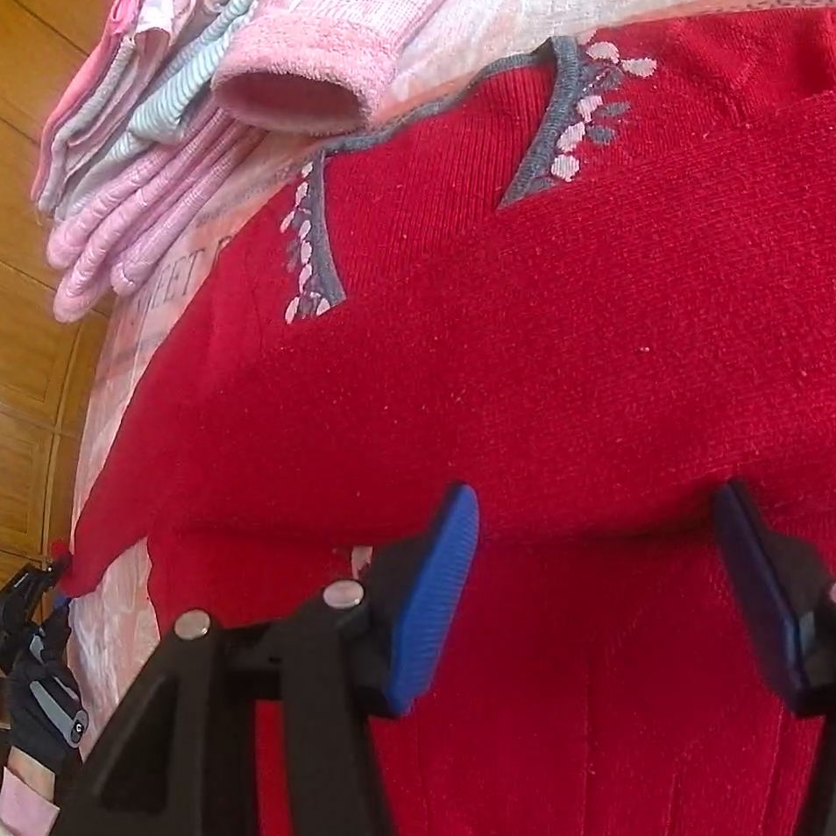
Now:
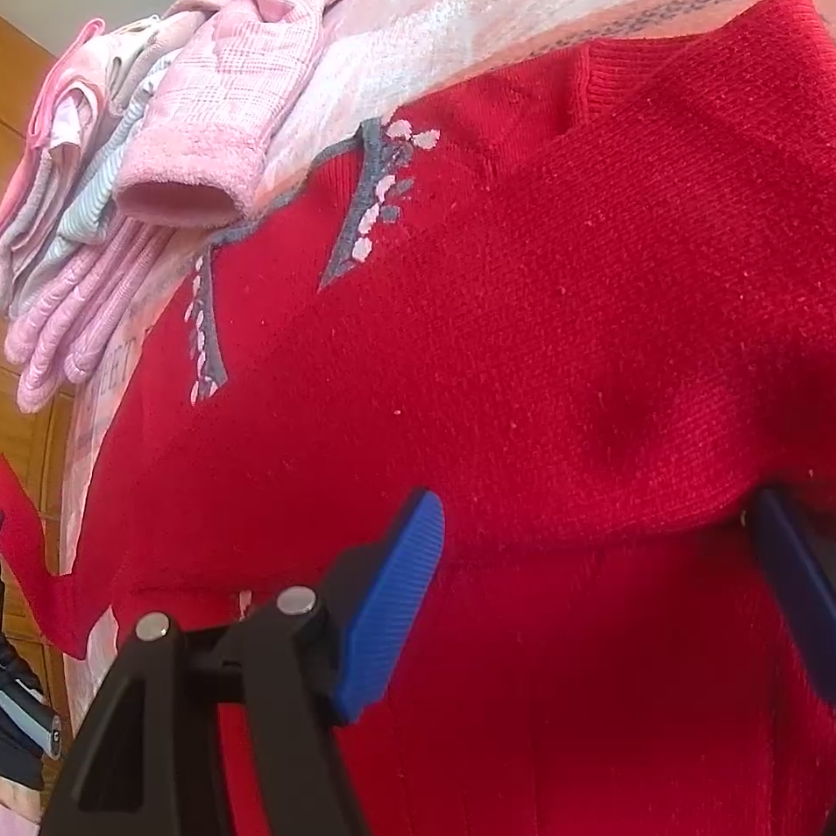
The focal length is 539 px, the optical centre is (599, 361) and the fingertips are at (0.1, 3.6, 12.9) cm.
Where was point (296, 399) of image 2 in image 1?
[475, 322]
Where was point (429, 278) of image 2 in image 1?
[682, 206]
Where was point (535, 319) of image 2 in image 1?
[826, 267]
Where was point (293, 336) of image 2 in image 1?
[468, 252]
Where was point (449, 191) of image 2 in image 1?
[682, 122]
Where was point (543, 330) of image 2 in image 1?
[835, 280]
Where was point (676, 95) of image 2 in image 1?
out of view
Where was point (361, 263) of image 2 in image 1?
[568, 181]
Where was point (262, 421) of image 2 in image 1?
[413, 344]
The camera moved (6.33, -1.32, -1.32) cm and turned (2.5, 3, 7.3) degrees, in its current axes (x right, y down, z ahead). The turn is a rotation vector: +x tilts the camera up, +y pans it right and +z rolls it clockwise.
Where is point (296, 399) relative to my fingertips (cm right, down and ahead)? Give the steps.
In image 1: (475, 322)
Lens distortion: too large to triangulate
Depth by eye ~ 17.1 cm
Right of the camera ~ -10.9 cm
Down from the camera ~ 1.4 cm
From the fingertips = (right, down, depth) - fingertips = (-10.9, 1.4, 17.1) - (0.1, 3.6, 12.9) = (-11.0, -2.2, 4.2) cm
Is that point where the fingertips would close? no
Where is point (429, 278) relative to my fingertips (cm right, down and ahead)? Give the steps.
In image 1: (682, 206)
Lens distortion: small
Without the rotation = (682, 206) rotated by (-2.5, -3, -7.3) degrees = (634, 225)
Parallax in x = 634 - 429 = 205 px
Pixels from centre = 634 - 599 = 35 px
Depth = (focal length * move right - pixels from centre * move ahead) / parallax = (539 * 6.33 - 35 * (-1.32)) / 205 = (3411.87 - (-46.2)) / 205 = 3458.07 / 205 = 16.9 cm
Right of the camera ~ -5.6 cm
Down from the camera ~ -2.7 cm
From the fingertips = (right, down, depth) - fingertips = (-5.6, -2.7, 16.9) - (0.1, 3.6, 12.9) = (-5.7, -6.3, 4.0) cm
Is that point where the fingertips would close? no
